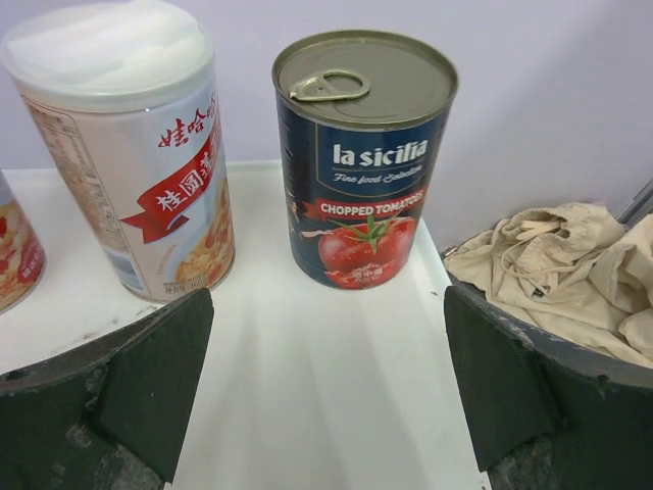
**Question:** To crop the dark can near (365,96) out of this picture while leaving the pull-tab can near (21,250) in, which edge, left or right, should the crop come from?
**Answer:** right

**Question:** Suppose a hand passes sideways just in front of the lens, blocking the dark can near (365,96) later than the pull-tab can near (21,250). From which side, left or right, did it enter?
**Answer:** left

